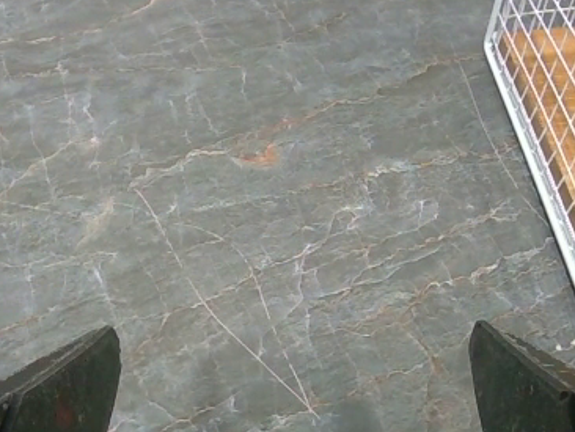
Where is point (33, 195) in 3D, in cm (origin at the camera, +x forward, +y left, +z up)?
(27.8, 11.4, 0.9)

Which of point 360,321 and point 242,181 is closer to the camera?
point 360,321

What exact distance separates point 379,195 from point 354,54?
9.0 centimetres

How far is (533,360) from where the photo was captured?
0.113m

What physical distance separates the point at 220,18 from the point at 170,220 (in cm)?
13.4

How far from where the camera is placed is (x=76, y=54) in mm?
332

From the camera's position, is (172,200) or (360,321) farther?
(172,200)

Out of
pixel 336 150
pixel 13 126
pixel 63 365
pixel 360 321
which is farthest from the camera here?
pixel 13 126

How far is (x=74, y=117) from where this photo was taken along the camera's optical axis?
0.305m

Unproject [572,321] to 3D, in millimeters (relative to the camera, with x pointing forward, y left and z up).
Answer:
(228, -108, -40)

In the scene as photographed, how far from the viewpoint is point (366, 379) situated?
0.219m

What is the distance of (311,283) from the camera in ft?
0.800

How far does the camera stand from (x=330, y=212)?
26.4cm

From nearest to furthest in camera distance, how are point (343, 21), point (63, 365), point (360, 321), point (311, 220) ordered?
point (63, 365)
point (360, 321)
point (311, 220)
point (343, 21)

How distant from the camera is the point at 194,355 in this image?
0.229 metres

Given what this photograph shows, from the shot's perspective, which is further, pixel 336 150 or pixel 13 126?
pixel 13 126

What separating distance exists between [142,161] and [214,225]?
0.052m

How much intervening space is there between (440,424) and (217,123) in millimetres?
170

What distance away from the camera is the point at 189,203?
0.889 feet

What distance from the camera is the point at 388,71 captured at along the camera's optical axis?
1.022ft

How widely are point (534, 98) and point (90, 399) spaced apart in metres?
0.235

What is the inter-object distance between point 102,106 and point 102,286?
0.338 feet

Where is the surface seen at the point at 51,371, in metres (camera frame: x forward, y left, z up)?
(0.110, 0.043, -0.028)
